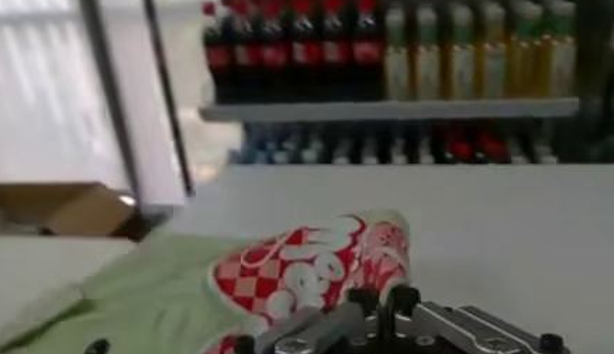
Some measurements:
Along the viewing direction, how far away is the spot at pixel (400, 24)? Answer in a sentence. It's 1.011m away.
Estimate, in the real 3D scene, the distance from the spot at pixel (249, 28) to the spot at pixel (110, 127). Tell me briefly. Approximately 1.178m.
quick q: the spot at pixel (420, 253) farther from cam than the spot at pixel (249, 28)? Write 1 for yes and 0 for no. 0
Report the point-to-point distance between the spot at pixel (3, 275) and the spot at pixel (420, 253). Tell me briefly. About 0.377m.
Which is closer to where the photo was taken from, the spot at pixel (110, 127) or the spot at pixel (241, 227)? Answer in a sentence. The spot at pixel (241, 227) is closest.
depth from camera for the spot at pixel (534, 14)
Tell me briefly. 0.950m from the camera.
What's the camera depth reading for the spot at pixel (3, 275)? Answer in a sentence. It's 0.446m away.
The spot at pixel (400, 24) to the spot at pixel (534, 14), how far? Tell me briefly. Best guess: 0.286m.
